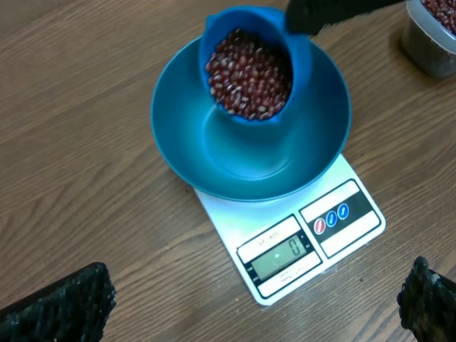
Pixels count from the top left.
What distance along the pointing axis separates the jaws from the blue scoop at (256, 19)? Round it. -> Around 17 centimeters forward.
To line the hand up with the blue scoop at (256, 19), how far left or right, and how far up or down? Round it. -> Move 0 centimeters to the left and 7 centimeters up to align with the blue scoop at (256, 19).
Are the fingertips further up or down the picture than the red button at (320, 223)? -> In the picture, the fingertips appear further down.
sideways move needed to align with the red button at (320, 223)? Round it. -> It's 6 centimeters to the right.
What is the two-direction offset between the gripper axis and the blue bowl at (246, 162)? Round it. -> The in-plane displacement from the gripper axis to the blue bowl at (246, 162) amounts to 2 centimeters to the left and 6 centimeters down.
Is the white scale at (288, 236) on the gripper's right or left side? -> Right.
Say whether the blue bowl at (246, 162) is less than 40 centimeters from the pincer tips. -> Yes
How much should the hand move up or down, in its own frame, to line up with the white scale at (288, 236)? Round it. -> The up/down move of the end effector in its own frame that lines it up with the white scale at (288, 236) is 12 centimeters down.
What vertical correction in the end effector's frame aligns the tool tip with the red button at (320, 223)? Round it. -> For the arm to point straight at the red button at (320, 223), its up/down shift in the end effector's frame is 11 centimeters down.
